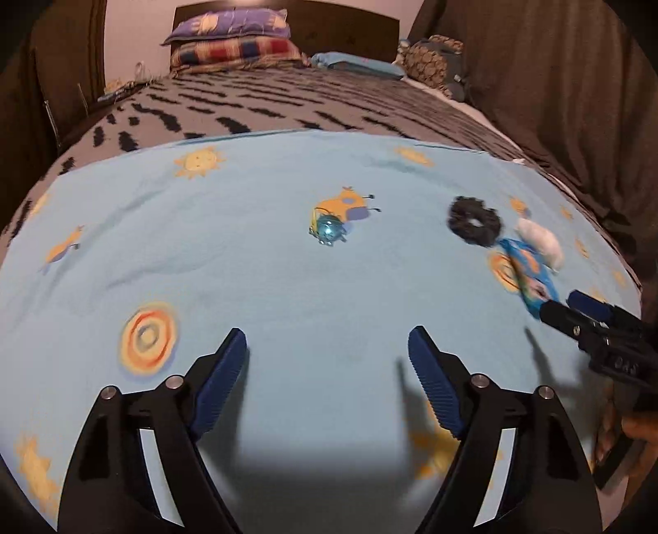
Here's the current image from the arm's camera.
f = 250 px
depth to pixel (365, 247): 19.3cm.
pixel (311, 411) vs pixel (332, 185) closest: Pixel (311, 411).
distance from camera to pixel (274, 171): 24.9cm.
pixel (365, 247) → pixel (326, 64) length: 135.7cm.
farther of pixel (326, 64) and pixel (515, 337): Pixel (326, 64).
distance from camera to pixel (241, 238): 18.1cm.
